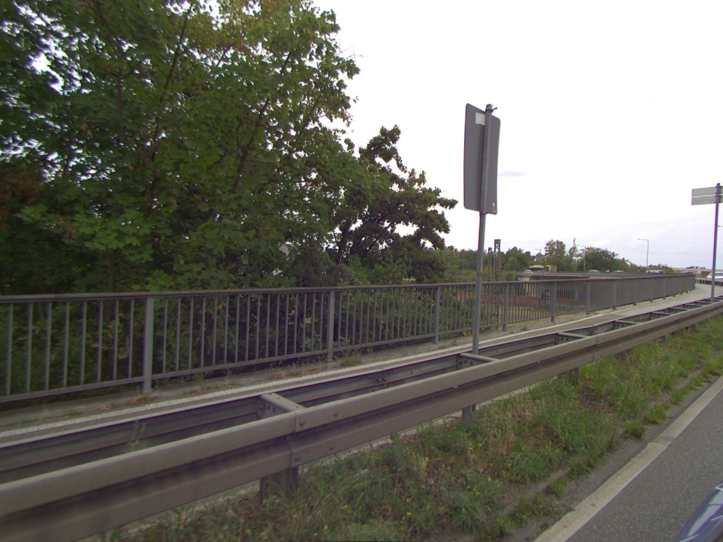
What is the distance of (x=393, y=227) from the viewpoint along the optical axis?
1208cm

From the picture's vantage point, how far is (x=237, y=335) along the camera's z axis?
8012mm

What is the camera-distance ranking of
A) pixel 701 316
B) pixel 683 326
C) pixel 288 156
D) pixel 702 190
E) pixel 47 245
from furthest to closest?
pixel 702 190
pixel 701 316
pixel 683 326
pixel 47 245
pixel 288 156

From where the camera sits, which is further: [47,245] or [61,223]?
[47,245]

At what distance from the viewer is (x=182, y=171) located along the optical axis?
245 inches

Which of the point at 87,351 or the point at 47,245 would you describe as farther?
the point at 87,351

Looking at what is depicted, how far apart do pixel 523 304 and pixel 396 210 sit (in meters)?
3.50

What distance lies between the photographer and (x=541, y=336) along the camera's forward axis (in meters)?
8.52

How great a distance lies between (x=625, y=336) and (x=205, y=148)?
6065mm

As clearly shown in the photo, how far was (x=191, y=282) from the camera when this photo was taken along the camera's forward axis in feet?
18.4

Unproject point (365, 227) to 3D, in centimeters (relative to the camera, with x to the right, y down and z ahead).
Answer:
(11, -103, 1101)

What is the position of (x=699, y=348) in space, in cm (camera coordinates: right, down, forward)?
(573, 126, 749)

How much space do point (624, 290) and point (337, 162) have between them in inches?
482

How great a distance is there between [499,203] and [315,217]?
538 cm

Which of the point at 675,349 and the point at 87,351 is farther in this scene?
the point at 87,351

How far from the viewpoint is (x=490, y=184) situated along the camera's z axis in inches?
161

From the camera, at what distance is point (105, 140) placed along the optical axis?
6633 mm

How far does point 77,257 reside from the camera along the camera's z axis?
23.0 ft

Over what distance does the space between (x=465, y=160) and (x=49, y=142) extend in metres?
6.06

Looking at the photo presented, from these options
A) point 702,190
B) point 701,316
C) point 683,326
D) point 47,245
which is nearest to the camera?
point 47,245

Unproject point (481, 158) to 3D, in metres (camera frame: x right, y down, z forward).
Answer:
(1.11, -1.00, 4.09)

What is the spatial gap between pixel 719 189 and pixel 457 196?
21.6ft

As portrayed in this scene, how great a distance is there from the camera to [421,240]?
46.0 feet
